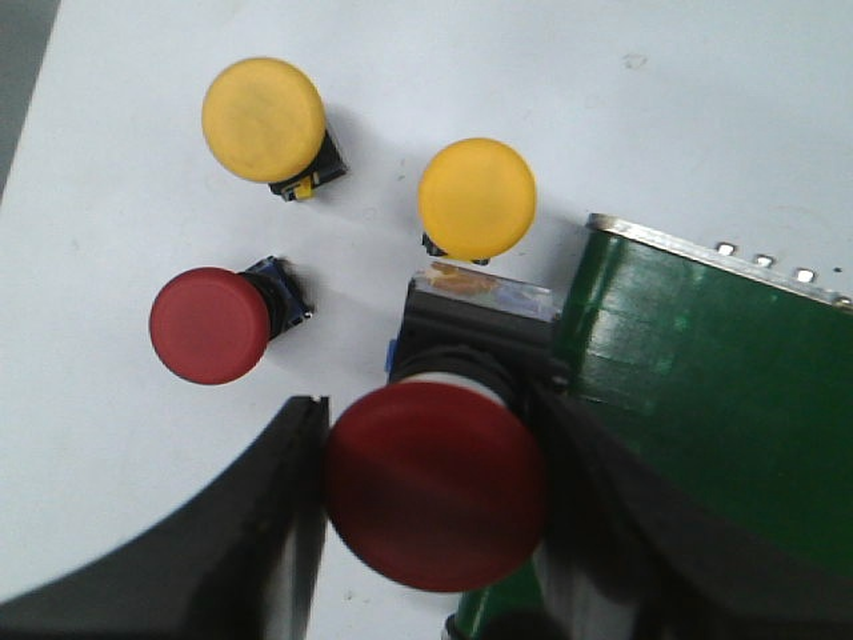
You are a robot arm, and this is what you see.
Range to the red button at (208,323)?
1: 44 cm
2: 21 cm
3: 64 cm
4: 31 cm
2
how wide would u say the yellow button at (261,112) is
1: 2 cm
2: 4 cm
2
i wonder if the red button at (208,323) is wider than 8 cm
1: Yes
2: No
2
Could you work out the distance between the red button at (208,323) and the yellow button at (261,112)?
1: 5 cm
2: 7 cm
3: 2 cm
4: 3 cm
2
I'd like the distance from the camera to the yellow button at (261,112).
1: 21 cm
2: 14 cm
1
